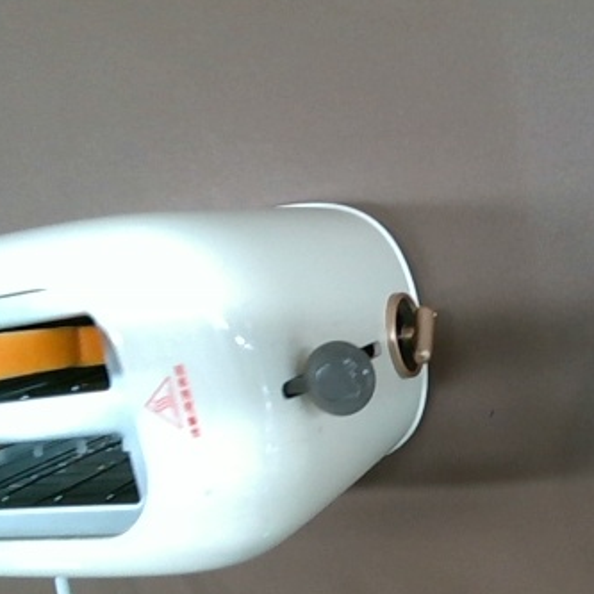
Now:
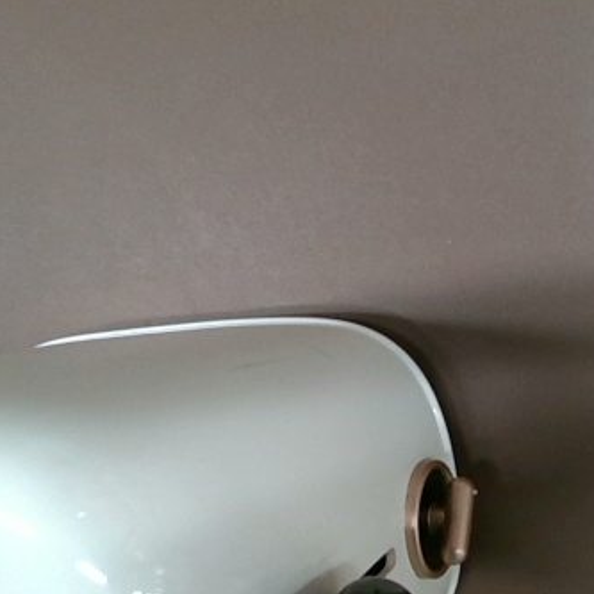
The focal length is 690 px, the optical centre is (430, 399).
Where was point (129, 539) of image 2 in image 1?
[221, 278]
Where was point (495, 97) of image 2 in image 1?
[434, 35]
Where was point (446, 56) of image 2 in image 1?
[398, 7]
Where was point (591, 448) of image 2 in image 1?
[518, 290]
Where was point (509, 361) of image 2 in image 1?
[455, 231]
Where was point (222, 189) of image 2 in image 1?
[231, 119]
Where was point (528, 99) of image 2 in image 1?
[458, 35]
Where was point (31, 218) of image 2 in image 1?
[72, 155]
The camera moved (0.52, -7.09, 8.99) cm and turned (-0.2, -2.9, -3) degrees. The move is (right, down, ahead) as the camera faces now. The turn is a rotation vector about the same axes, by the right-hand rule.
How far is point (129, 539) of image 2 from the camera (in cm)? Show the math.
Match in image 1: (221, 278)
Lens distortion: small
With the camera's turn undone = (221, 278) rotated by (0.2, 2.9, 3) degrees = (265, 267)
Shift in y = 267 - 539 = -272 px
Pixels from centre = 267 - 399 = -132 px
Depth = (focal length * move down - pixels from centre * move ahead) / shift = (690 * (-7.09) - (-132) * 8.99) / (-272) = (-4892.1 - (-1186.68)) / (-272) = -3705.42 / (-272) = 13.6 cm
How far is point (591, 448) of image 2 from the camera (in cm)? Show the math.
Match in image 1: (518, 290)
Lens distortion: small
With the camera's turn undone = (518, 290) rotated by (0.2, 2.9, 3) degrees = (560, 292)
Shift in y = 292 - 448 = -156 px
Pixels from centre = 292 - 399 = -107 px
Depth = (focal length * move down - pixels from centre * move ahead) / shift = (690 * (-7.09) - (-107) * 8.99) / (-156) = (-4892.1 - (-961.93)) / (-156) = -3930.17 / (-156) = 25.2 cm
